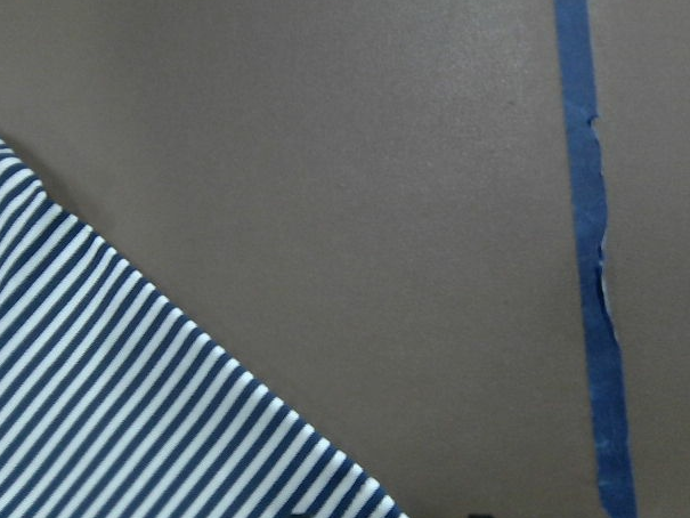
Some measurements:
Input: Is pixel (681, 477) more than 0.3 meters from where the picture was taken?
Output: No.
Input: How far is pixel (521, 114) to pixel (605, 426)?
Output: 0.098 meters.
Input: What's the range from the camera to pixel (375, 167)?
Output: 0.171 meters.
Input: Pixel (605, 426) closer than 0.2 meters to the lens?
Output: Yes.
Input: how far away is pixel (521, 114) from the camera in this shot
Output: 0.167 meters.
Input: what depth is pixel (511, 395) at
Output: 0.160 meters.
